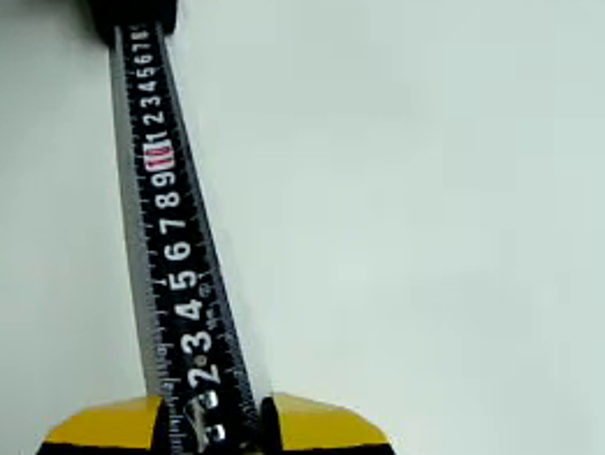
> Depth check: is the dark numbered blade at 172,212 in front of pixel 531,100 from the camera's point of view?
Yes
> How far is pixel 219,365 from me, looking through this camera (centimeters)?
12.7 centimeters
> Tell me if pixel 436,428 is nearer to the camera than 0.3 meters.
Yes
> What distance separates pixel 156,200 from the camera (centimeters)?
15.6 centimeters
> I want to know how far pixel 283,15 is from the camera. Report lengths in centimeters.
24.3 centimeters
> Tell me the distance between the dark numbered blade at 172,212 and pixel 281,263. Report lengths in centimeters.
3.9 centimeters
